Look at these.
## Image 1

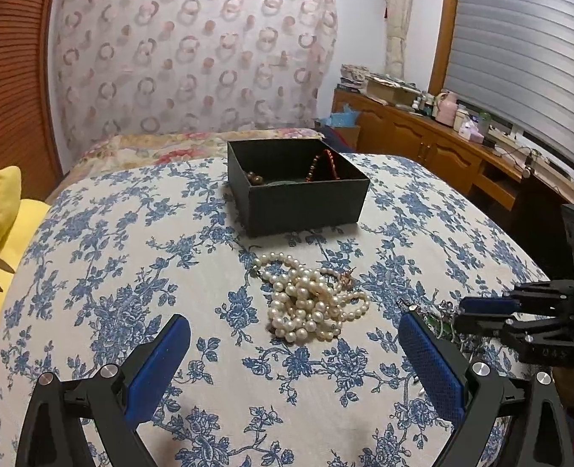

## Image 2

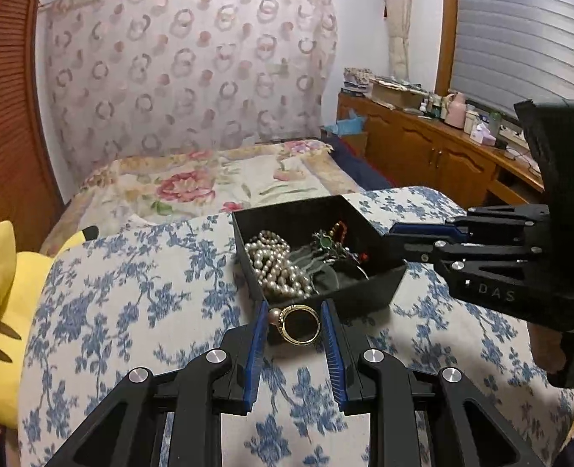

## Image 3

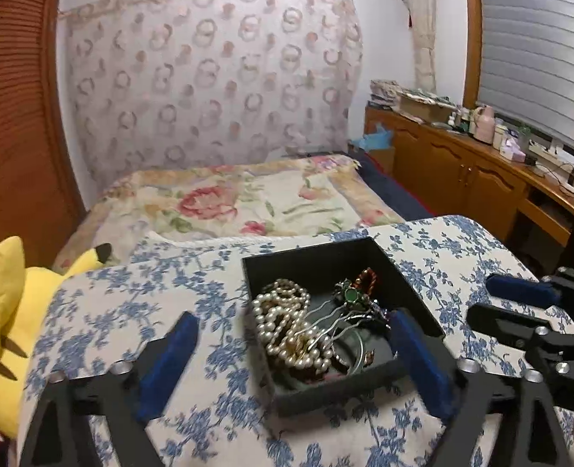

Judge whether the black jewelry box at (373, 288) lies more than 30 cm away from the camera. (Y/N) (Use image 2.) N
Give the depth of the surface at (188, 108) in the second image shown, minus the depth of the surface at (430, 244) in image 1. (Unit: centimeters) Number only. 143.8
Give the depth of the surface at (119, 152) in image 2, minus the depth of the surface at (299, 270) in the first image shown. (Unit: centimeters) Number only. 146.6
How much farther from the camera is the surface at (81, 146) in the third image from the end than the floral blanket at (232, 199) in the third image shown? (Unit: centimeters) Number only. 51.5
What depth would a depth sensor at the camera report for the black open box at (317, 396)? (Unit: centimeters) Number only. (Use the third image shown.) 14.3
